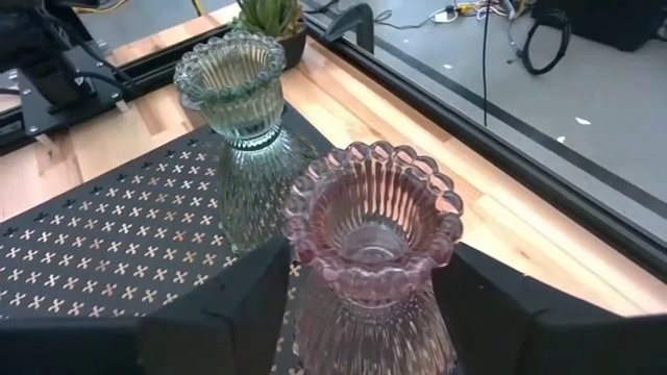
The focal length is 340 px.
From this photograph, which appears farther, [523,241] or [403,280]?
[523,241]

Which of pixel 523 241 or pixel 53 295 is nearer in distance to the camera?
pixel 53 295

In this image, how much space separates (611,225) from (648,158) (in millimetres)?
1537

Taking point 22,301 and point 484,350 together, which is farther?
point 22,301

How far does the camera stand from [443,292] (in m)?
0.09

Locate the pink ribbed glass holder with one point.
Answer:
(372, 225)

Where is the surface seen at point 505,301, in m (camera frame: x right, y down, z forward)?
(0.035, 0.022, 0.067)

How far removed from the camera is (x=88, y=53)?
52.1 cm

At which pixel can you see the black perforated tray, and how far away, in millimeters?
[104,259], 179 millimeters

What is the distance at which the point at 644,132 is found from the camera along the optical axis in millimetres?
1470

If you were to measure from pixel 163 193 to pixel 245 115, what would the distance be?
0.411 feet

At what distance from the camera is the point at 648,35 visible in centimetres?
175.8

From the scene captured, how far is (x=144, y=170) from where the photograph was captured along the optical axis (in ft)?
0.71

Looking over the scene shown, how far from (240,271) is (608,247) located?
0.35 m

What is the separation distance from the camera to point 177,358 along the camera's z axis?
0.136 ft

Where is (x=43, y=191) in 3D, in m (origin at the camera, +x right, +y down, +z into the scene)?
(-0.348, 0.002, 0.404)

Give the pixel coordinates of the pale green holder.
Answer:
(231, 77)

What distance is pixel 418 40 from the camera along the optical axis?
2.09 m

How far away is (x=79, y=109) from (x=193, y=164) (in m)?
0.37

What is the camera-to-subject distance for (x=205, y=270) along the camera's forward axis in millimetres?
171
